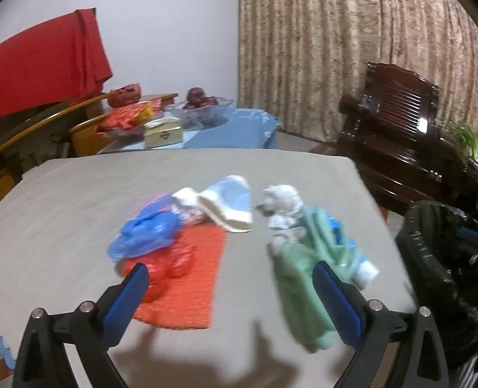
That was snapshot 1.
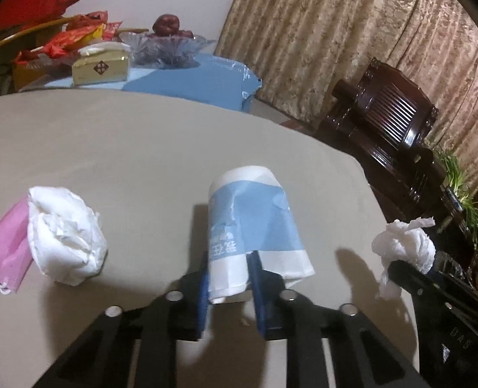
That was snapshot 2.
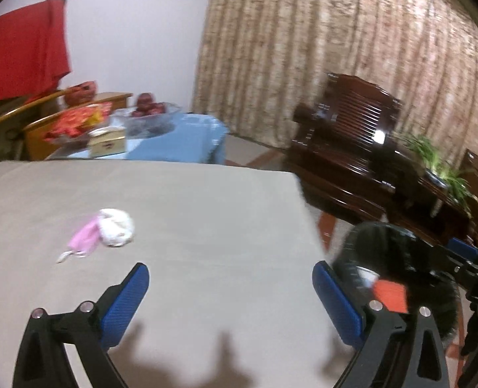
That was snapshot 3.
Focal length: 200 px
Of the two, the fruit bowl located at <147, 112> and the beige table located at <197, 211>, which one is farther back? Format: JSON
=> {"answer": "fruit bowl"}
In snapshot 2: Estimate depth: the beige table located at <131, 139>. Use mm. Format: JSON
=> {"answer_mm": 196}
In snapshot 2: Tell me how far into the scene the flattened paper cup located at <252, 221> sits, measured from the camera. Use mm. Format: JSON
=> {"answer_mm": 114}
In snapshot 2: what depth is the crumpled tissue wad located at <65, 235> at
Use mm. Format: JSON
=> {"answer_mm": 73}
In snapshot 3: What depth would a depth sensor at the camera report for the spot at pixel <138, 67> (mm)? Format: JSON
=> {"answer_mm": 1499}
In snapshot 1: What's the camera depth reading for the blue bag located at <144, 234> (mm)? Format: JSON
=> {"answer_mm": 196}
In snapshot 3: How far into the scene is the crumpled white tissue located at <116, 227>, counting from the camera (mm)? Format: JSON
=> {"answer_mm": 261}
